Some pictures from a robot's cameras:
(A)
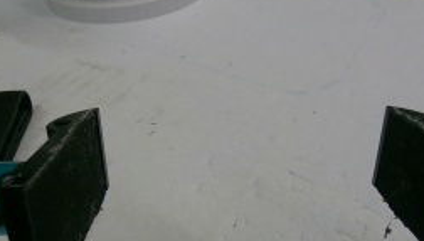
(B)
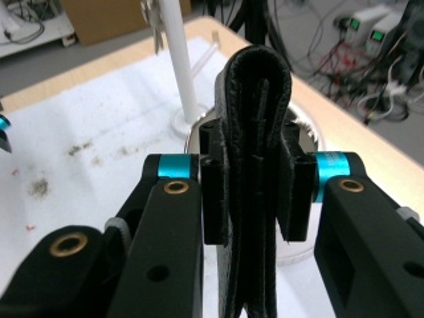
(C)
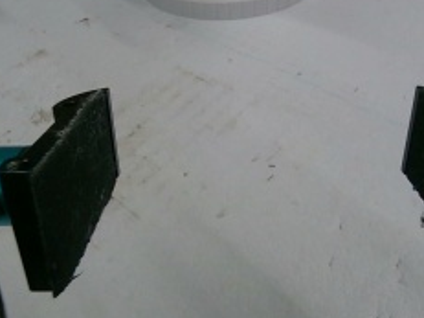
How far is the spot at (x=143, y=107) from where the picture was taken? 25.0 cm.
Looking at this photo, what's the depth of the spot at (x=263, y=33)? 29.3 cm.
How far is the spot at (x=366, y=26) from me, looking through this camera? 28.6 cm.
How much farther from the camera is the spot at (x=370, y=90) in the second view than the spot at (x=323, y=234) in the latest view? 114.2 cm.
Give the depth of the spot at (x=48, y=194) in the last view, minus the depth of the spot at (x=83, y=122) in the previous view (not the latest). -36.1 cm.
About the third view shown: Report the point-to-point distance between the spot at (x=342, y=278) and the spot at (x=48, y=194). 13.3 cm.
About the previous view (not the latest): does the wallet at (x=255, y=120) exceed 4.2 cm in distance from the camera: Yes.
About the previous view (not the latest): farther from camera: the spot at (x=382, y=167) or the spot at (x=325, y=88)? The spot at (x=325, y=88).
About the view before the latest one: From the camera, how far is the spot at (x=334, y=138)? 39.1 cm.
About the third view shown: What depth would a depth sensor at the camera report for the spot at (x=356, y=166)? 20.5 cm.
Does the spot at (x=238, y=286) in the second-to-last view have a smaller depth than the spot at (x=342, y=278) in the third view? Yes.
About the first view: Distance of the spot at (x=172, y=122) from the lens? 22.3 cm.
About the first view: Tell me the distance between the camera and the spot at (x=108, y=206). 17.5 cm.
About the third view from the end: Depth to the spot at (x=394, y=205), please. 10.0 cm.
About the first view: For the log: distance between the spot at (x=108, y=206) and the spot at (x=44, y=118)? 9.0 cm.
